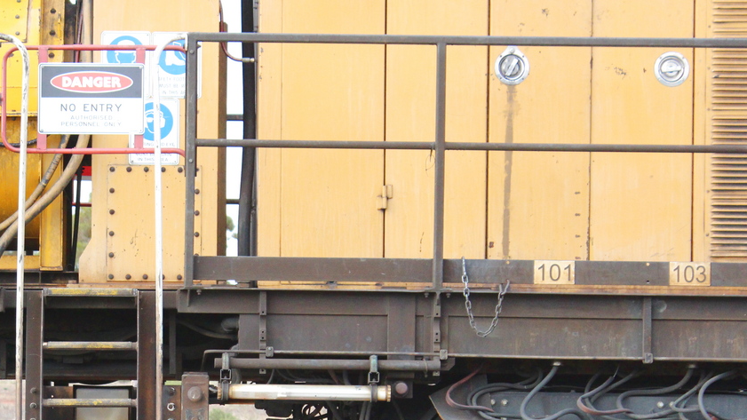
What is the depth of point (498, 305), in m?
9.094
